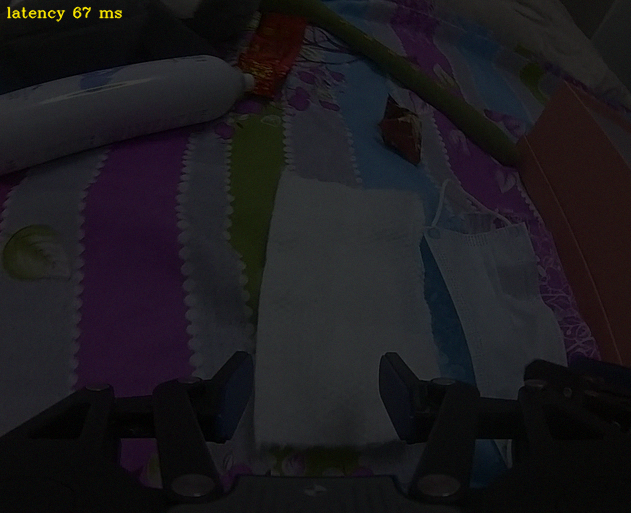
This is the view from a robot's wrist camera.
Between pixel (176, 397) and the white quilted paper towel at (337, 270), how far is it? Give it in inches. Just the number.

7.0

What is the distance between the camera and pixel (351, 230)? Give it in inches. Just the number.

11.3

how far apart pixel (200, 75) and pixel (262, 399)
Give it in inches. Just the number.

9.8

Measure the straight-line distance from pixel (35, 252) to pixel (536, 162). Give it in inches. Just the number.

18.3

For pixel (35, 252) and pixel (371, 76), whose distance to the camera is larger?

pixel (371, 76)

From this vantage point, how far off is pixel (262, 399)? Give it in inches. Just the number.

7.6

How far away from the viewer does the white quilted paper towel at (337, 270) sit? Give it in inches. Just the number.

10.3

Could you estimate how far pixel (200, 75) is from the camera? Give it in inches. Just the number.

11.9

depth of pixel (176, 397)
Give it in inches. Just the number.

3.6

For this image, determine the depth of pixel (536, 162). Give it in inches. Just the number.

15.9

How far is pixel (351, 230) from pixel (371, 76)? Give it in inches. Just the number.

10.3

